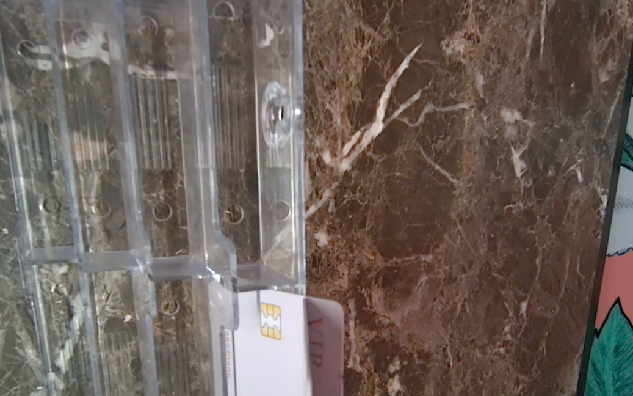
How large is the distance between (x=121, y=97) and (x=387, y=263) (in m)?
0.166

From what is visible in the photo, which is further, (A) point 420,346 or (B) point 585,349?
(B) point 585,349

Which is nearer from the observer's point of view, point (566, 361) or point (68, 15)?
point (68, 15)

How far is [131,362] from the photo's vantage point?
202mm

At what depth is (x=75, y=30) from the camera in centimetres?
18.8

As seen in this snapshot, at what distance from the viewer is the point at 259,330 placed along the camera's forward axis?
135 millimetres

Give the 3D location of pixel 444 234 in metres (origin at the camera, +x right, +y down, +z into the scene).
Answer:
(0.081, 0.024, 0.264)

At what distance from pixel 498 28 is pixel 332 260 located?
163mm

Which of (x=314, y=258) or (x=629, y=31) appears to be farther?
(x=629, y=31)

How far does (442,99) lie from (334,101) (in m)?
0.069

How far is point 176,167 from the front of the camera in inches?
8.08

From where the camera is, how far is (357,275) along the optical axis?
0.244 meters

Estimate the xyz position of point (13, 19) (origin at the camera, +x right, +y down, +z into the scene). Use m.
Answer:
(-0.128, -0.068, 0.180)

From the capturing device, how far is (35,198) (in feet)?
0.607

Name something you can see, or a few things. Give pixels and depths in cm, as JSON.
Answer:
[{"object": "gold chip", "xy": [271, 321], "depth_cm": 13.2}]

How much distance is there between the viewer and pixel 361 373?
0.821 ft

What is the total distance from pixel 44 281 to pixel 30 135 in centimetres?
6.2

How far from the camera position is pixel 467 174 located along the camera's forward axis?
0.873 feet
